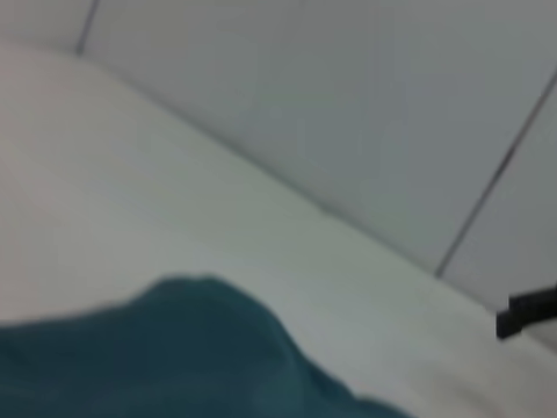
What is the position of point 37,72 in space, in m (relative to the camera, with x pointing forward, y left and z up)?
(1.052, 0.358, 0.203)

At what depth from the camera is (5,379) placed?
1.235ft

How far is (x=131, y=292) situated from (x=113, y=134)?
0.437 m

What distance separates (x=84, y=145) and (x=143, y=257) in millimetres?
276

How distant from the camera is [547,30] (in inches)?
34.22

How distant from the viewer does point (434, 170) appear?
951 millimetres

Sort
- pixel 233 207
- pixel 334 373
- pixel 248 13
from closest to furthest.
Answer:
pixel 334 373 < pixel 233 207 < pixel 248 13

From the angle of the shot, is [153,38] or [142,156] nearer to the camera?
[142,156]

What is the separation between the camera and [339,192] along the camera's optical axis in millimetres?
1035

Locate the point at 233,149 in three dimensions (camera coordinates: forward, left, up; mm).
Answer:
(1139, 72, 96)

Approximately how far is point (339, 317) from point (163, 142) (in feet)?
1.450

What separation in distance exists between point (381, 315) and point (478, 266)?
0.830 ft

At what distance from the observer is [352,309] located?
0.709 m

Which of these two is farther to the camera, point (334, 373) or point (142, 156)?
point (142, 156)

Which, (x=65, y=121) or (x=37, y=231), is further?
(x=65, y=121)

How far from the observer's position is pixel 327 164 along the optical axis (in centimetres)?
104.3

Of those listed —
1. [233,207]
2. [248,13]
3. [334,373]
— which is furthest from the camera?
[248,13]

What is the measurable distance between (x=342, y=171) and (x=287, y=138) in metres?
0.108

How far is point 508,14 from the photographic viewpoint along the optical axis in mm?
890

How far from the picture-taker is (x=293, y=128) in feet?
3.518

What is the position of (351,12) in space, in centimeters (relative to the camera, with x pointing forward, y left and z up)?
(100.4, -10.1, 27.5)

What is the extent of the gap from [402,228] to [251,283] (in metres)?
0.385

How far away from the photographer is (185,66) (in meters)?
1.179
